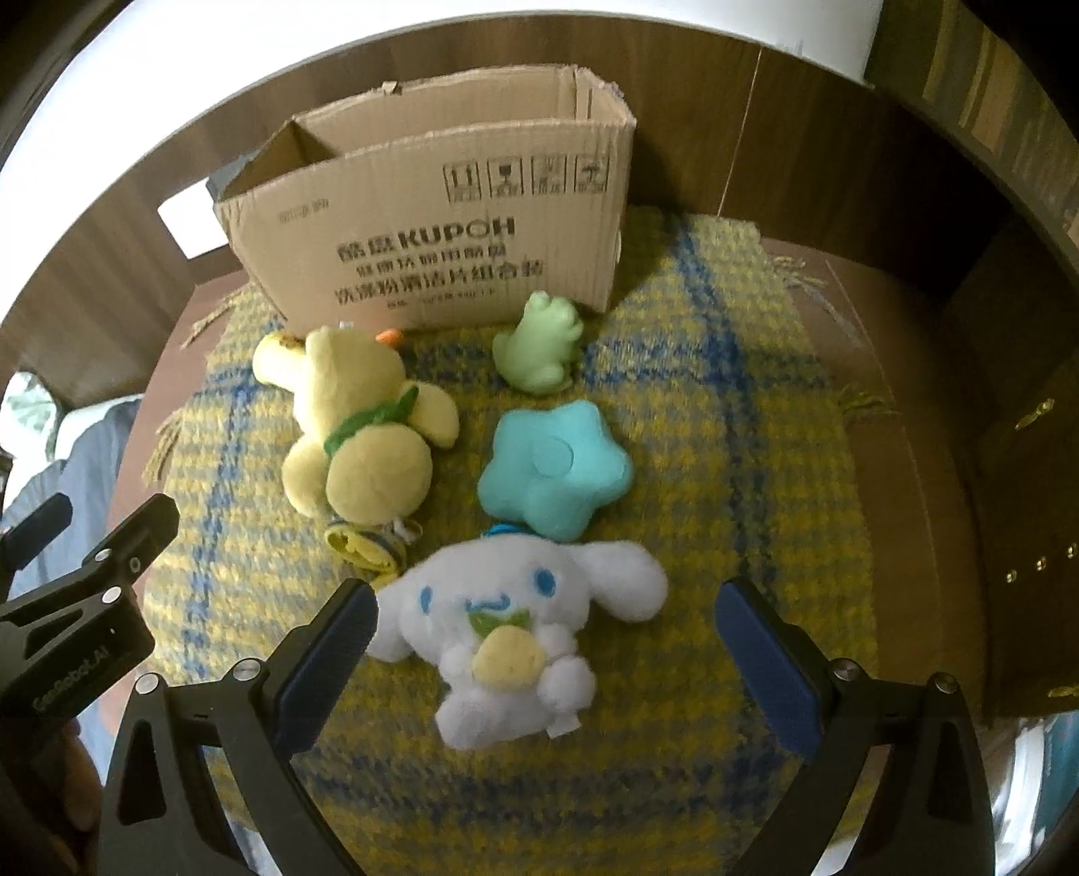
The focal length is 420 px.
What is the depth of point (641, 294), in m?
0.286
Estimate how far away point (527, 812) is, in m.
0.158
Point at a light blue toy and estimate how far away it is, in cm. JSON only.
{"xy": [556, 466], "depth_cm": 21.4}
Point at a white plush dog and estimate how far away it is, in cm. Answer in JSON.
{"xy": [496, 610], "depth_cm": 15.3}
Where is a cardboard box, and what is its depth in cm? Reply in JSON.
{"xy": [413, 205], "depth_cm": 18.2}
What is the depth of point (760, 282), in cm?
29.1
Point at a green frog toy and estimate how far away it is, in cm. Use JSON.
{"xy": [533, 357], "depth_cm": 24.0}
